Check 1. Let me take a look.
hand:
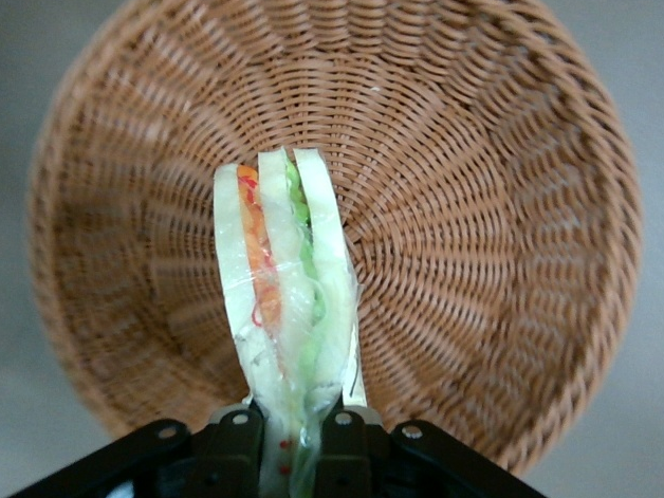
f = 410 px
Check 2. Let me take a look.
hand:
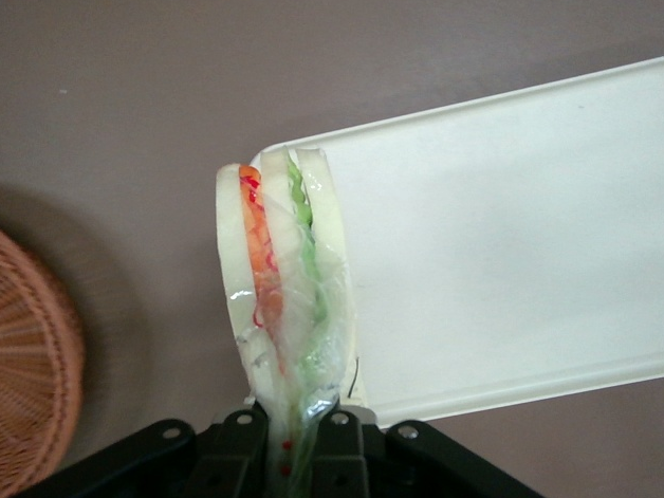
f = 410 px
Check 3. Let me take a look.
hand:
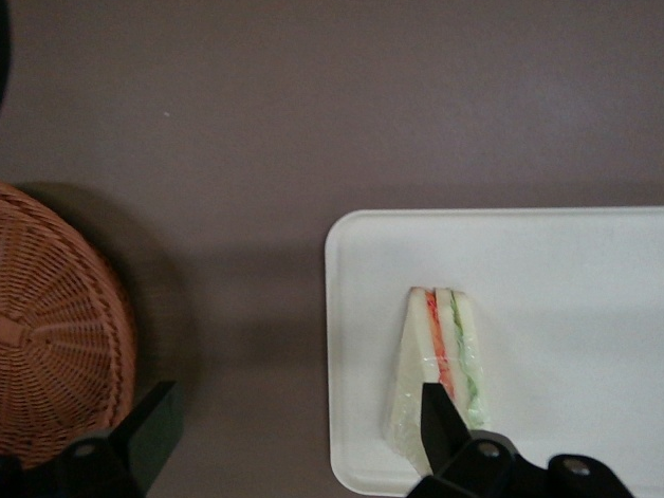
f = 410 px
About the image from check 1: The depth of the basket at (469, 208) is 22.4cm.
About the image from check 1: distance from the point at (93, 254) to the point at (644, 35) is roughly 32.2cm
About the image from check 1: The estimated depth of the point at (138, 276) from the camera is 24.2cm.
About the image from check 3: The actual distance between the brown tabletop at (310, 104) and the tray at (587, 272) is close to 26.4cm.
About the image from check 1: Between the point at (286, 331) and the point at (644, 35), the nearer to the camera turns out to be the point at (286, 331).
